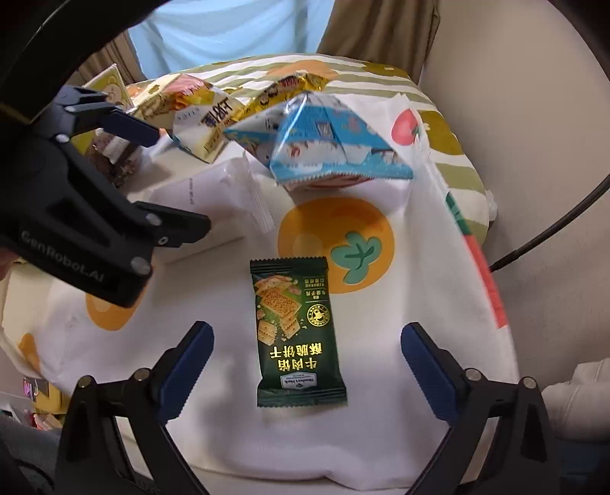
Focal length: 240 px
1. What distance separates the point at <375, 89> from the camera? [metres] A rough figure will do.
approximately 0.67 m
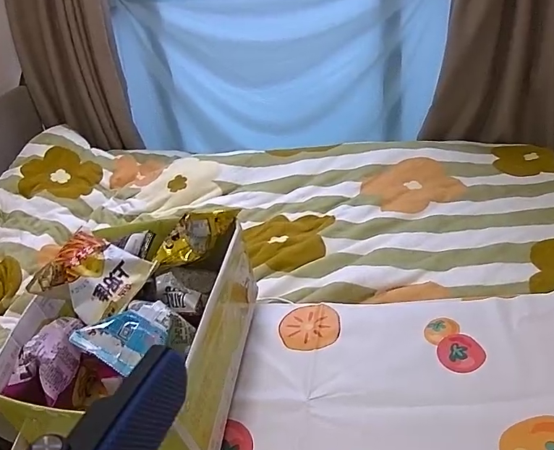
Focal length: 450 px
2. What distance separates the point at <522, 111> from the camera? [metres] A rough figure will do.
approximately 1.50 m
